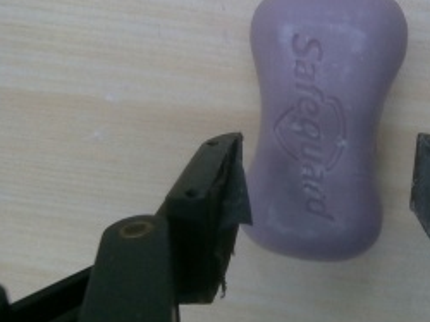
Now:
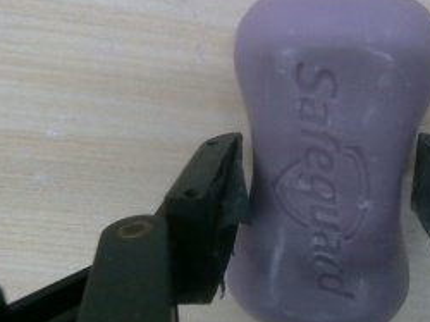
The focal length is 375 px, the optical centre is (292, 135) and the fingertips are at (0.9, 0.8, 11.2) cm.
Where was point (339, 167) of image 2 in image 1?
[322, 112]
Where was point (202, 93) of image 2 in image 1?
[226, 69]
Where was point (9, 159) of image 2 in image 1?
[75, 118]
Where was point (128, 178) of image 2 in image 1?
[164, 135]
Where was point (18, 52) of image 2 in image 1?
[89, 35]
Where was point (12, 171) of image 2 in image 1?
[76, 128]
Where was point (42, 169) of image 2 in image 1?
[99, 127]
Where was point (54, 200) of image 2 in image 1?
[106, 152]
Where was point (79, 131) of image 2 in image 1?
[131, 98]
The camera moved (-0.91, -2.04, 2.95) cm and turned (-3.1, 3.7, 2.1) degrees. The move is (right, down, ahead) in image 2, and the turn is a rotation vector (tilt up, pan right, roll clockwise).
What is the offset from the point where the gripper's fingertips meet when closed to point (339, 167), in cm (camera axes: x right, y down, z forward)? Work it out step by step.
In image 1: (322, 112)
Lens distortion: small
Corrected for the turn = (322, 112) rotated by (3.1, -3.7, -2.1) degrees = (297, 91)
Parallax in y = 91 - 167 = -76 px
Pixels from centre = 91 - 135 = -44 px
Depth = (focal length * move down - pixels from centre * move ahead) / parallax = (375 * (-2.04) - (-44) * 2.95) / (-76) = (-765 - (-129.8)) / (-76) = -635.2 / (-76) = 8.4 cm
Right of the camera = (x - centre x) * depth / focal length = (339 - 292) * 8.4 / 375 = 1.1 cm
Down from the camera = (y - centre y) * depth / focal length = (167 - 135) * 8.4 / 375 = 0.7 cm
From the fingertips = (right, down, depth) - fingertips = (1.1, 0.7, 8.4) - (0.9, 0.8, 11.2) = (0.2, -0.1, -2.8) cm
Between the fingers? maybe
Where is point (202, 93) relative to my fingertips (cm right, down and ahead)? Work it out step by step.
In image 1: (226, 69)
Lens distortion: small
Corrected for the turn = (226, 69) rotated by (3.1, -3.7, -2.1) degrees = (197, 50)
Parallax in y = 50 - 93 = -43 px
Pixels from centre = 50 - 135 = -85 px
Depth = (focal length * move down - pixels from centre * move ahead) / parallax = (375 * (-2.04) - (-85) * 2.95) / (-43) = (-765 - (-250.75)) / (-43) = -514.25 / (-43) = 12.0 cm
Right of the camera = (x - centre x) * depth / focal length = (202 - 292) * 12.0 / 375 = -2.9 cm
Down from the camera = (y - centre y) * depth / focal length = (93 - 135) * 12.0 / 375 = -1.3 cm
From the fingertips = (right, down, depth) - fingertips = (-2.9, -1.3, 12.0) - (0.9, 0.8, 11.2) = (-3.8, -2.1, 0.8) cm
Between the fingers? no
